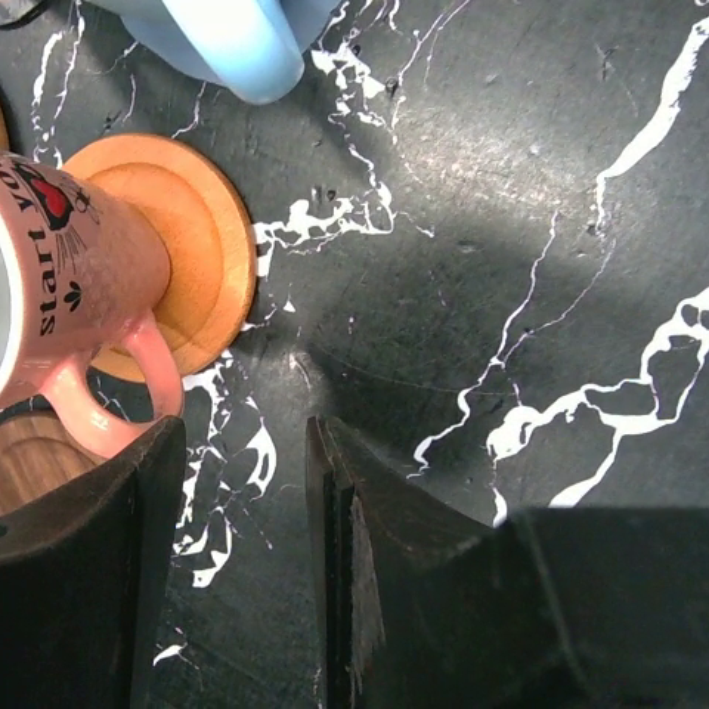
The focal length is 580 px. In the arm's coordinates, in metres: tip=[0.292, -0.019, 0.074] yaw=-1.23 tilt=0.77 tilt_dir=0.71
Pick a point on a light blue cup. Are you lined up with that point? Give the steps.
Light blue cup: pixel (242, 45)
Spot straight below the gripper: (304, 379)
Error right in the image ≈ 0.012 m, ignoring height (the point only appears left of the landing spot because of the viewpoint)
Error up in the image ≈ 0.079 m
Image right, in the arm's axes = (cos(yaw), sin(yaw)) = (cos(-1.23), sin(-1.23)) = (0.334, -0.942)
Image up, in the arm's axes = (-sin(yaw), cos(yaw)) = (0.942, 0.334)
Move = error right × image right + error up × image up = 0.012 × (0.334, -0.942) + 0.079 × (0.942, 0.334) = (0.078, 0.015) m
New position = tip + move = (0.292, -0.019) + (0.078, 0.015) = (0.370, -0.004) m
Length of the move = √(0.078² + 0.015²) = 0.079 m
Lined up (within 0.02 m)? 0.079 ≥ 0.02, so no
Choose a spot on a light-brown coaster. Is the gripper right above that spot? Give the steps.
Light-brown coaster: pixel (197, 213)
Spot straight below the gripper: (304, 379)
Error right in the image ≈ -0.037 m
Error up in the image ≈ 0.058 m
Image right, in the arm's axes = (cos(yaw), sin(yaw)) = (cos(-1.23), sin(-1.23)) = (0.334, -0.942)
Image up, in the arm's axes = (-sin(yaw), cos(yaw)) = (0.942, 0.334)
Move = error right × image right + error up × image up = -0.037 × (0.334, -0.942) + 0.058 × (0.942, 0.334) = (0.042, 0.054) m
New position = tip + move = (0.292, -0.019) + (0.042, 0.054) = (0.334, 0.035) m
Length of the move = √(0.042² + 0.054²) = 0.068 m
Lined up (within 0.02 m)? 0.068 ≥ 0.02, so no
